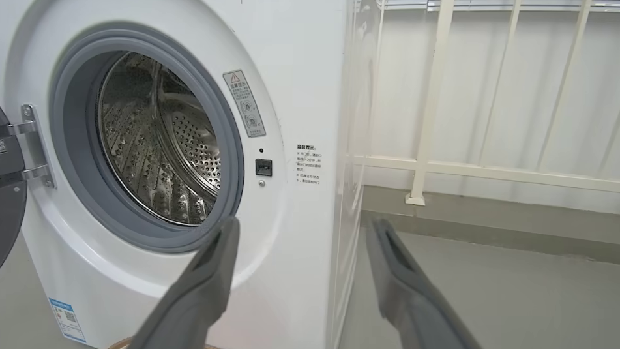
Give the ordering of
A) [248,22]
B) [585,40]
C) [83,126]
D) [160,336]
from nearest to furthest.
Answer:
[160,336] → [248,22] → [83,126] → [585,40]

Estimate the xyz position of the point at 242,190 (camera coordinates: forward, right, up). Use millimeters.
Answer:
(459, -99, -23)

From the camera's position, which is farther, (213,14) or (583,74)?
(583,74)

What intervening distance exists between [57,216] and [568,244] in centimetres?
153.1

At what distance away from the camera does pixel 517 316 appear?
868mm

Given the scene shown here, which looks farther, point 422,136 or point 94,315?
point 422,136

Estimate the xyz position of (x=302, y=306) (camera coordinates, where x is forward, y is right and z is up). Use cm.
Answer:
(46.7, -1.2, -19.9)

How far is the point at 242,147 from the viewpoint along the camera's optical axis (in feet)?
1.43

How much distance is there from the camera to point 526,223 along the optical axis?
1248 millimetres

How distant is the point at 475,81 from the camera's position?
1.34 meters

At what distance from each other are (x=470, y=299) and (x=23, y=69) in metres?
1.16

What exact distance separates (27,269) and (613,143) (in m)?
2.07

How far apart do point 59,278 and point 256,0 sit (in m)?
0.66

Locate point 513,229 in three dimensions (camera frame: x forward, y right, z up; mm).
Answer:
(1195, 746, -205)

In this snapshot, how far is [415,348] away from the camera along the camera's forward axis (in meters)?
0.07

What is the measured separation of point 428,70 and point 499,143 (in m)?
0.43

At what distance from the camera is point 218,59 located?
40.8 centimetres

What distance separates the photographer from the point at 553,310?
896mm

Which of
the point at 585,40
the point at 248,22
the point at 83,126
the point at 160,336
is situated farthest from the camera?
the point at 585,40

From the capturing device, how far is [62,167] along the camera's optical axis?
532 mm

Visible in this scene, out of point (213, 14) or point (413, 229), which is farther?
point (413, 229)

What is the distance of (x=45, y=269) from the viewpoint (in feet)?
2.00

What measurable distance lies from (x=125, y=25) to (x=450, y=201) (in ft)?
4.42
